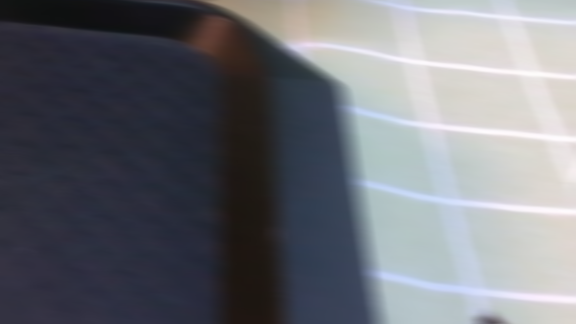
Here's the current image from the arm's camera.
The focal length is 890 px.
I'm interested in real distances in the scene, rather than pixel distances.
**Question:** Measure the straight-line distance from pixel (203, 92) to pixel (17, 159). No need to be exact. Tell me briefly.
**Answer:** 3 in or so.

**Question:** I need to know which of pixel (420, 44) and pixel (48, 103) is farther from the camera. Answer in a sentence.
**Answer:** Pixel (420, 44), it's more distant.

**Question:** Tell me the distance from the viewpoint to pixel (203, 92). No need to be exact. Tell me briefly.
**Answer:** Depth: 12 in.

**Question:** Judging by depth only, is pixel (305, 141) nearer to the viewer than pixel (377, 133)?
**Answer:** Yes

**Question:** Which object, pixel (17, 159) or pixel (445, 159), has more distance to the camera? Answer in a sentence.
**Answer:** It's pixel (445, 159).

